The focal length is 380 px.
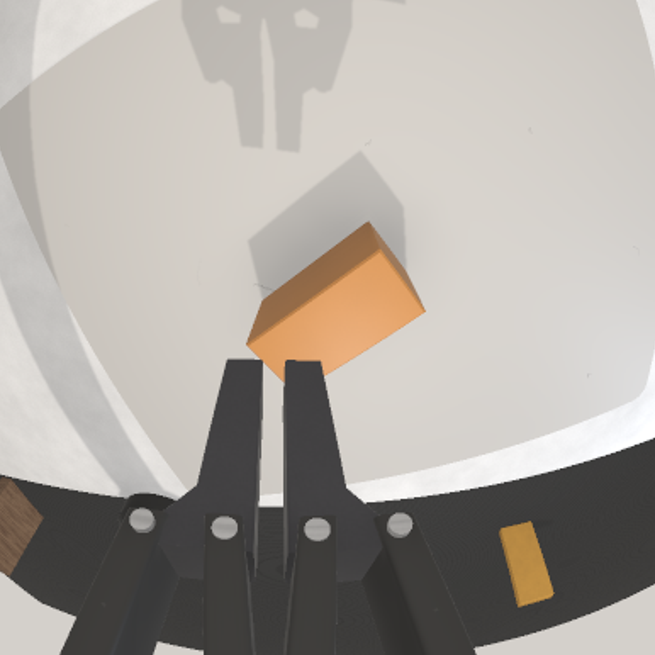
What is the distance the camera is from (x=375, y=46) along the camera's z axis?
138 millimetres

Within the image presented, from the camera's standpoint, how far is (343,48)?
0.453 feet

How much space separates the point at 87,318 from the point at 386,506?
1.452 meters

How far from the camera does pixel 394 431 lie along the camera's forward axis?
245 millimetres

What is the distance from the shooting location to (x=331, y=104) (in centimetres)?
15.1

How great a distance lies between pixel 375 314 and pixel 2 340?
0.908ft

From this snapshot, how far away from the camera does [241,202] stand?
17.4cm

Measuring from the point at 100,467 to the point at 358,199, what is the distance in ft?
1.001

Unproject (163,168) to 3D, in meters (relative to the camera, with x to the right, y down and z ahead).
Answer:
(-0.079, -0.078, 0.164)

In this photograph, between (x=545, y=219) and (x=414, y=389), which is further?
(x=414, y=389)

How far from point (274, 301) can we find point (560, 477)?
170.7cm

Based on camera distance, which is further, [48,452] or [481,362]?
[48,452]

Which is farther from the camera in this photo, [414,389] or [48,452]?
[48,452]

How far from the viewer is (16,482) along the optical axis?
5.123 feet

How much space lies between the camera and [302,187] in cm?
17.0

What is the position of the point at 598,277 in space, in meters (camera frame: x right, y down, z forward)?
(0.163, -0.027, 0.190)

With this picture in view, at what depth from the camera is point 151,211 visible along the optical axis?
0.175 meters
